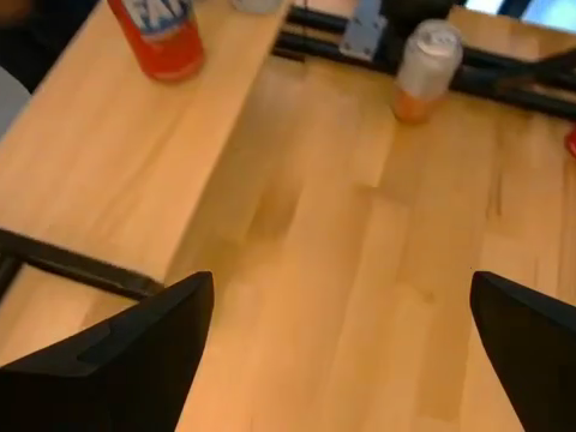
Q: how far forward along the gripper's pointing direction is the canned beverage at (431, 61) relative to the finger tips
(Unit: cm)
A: 38.5 cm
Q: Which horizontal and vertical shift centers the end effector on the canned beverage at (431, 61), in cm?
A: right: 13.7 cm and up: 7.5 cm
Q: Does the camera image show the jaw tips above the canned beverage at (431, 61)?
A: no
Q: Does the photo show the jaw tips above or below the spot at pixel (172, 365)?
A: above
